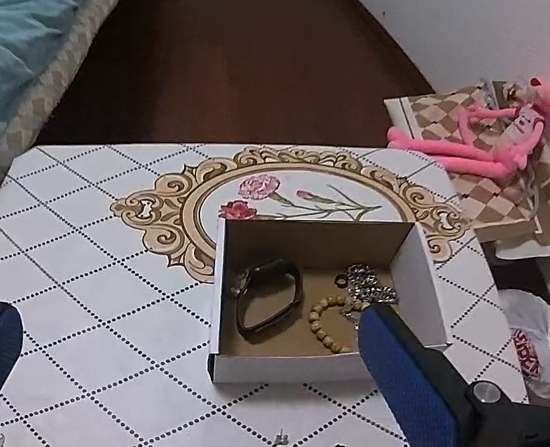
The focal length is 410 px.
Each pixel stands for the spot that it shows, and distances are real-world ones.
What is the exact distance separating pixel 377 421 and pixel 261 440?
9.6 centimetres

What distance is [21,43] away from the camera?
46.8cm

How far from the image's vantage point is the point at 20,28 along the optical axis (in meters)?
0.48

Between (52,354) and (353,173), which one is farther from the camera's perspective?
(353,173)

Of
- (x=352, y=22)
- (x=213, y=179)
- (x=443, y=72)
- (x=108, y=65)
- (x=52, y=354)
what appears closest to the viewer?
(x=52, y=354)

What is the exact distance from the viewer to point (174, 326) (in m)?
0.34

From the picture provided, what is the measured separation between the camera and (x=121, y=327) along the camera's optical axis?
33.1 cm

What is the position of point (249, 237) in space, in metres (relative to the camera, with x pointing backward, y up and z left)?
(-0.351, -0.012, 0.022)

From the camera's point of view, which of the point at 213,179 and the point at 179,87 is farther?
the point at 179,87

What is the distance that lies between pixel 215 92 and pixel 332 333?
1140 millimetres

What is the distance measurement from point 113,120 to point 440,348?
1.17 m

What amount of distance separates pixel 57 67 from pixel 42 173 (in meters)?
0.29

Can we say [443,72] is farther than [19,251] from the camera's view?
Yes

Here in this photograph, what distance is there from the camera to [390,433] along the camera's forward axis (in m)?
0.30

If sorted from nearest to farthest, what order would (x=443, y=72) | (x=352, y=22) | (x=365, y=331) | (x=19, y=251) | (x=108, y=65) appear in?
(x=365, y=331) → (x=19, y=251) → (x=443, y=72) → (x=108, y=65) → (x=352, y=22)

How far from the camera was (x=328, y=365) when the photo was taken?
11.22 inches

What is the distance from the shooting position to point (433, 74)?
1.34m

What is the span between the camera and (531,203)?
2.706ft

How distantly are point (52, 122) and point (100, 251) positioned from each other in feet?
3.29

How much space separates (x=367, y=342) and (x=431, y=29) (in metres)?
1.48

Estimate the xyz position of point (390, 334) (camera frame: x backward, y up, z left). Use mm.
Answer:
(-103, -29, -31)

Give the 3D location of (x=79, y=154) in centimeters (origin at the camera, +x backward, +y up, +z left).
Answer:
(-45.8, 8.3, 23.7)

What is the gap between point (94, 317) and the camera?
1.091 ft
